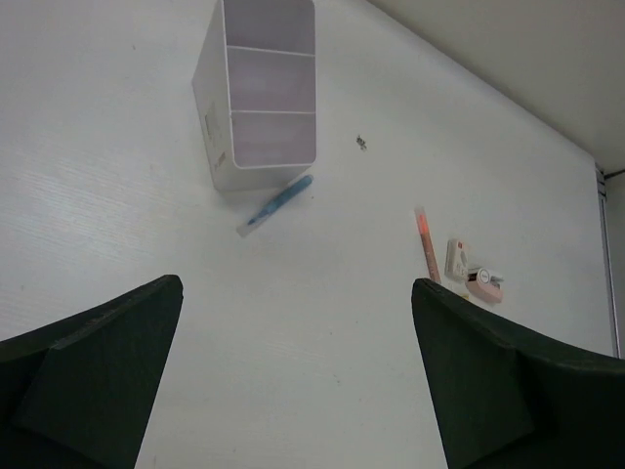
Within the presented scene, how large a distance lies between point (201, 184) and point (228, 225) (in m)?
0.052

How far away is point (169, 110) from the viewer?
40.8 cm

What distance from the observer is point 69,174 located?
35.0cm

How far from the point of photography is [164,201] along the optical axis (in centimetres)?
38.5

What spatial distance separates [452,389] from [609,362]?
0.155 feet

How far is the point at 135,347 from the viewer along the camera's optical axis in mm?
111

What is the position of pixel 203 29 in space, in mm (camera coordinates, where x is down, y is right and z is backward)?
(-251, -125, -449)

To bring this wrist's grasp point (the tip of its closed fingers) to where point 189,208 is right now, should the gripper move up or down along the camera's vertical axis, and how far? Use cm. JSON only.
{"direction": "up", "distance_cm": 5.0}

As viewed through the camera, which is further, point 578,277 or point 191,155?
point 578,277

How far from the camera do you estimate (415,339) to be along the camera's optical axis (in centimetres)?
49.3

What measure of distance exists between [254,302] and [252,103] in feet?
0.758

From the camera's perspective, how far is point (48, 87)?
1.175ft

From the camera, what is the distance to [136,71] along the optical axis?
40.1cm

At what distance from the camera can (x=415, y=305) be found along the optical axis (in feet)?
0.474

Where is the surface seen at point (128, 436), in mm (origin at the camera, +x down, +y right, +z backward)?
(56, -51, -108)

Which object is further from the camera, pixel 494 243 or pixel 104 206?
pixel 494 243

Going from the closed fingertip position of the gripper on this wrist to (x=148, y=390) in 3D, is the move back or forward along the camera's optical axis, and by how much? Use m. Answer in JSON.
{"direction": "back", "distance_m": 0.028}

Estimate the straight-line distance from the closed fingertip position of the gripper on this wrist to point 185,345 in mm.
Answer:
257

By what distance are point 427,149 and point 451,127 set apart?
8.2cm

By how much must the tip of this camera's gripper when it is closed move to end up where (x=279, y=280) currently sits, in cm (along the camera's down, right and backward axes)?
(2.8, -2.7, -27.5)

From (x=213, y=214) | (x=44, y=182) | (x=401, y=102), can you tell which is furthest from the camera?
(x=401, y=102)

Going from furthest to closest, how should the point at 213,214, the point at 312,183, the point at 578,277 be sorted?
the point at 578,277, the point at 312,183, the point at 213,214

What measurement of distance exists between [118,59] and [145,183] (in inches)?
5.42

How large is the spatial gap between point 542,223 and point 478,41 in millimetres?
339

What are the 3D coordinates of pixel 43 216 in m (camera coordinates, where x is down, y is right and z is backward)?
(-0.021, -0.235, -0.334)

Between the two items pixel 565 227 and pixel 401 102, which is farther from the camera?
pixel 565 227

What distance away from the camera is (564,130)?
800 mm
